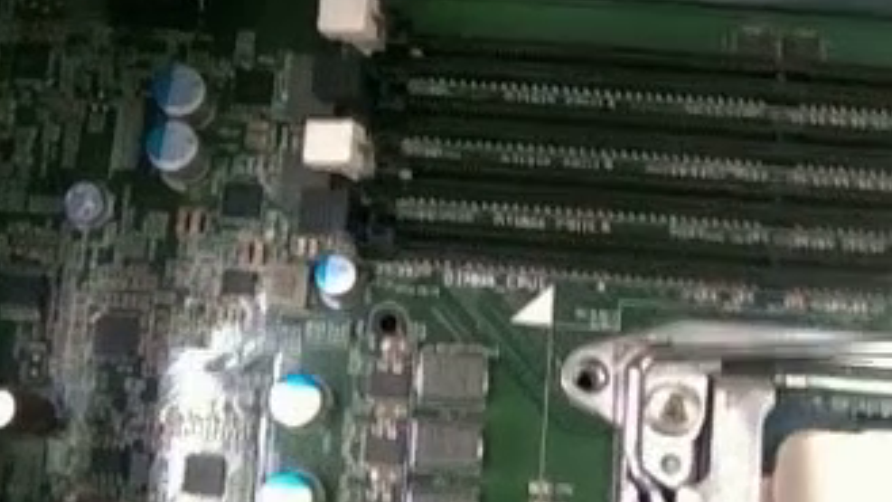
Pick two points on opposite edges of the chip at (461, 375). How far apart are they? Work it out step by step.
Real size ≈ 1.1 cm
Endpoints: (416, 375), (489, 375)
Apparent size = 489 − 416 = 73 px
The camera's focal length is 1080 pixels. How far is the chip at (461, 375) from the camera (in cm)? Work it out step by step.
Distance from the camera = focal length × real size ÷ apparent size = 1080 × 1.1 ÷ 73 = 16.3 cm
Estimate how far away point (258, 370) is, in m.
0.17
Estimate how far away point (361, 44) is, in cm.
16.5
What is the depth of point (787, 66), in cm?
17.7
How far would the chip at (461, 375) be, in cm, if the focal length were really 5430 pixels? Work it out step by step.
Distance from the camera = focal length × real size ÷ apparent size = 5430 × 1.1 ÷ 73 = 81.8 cm
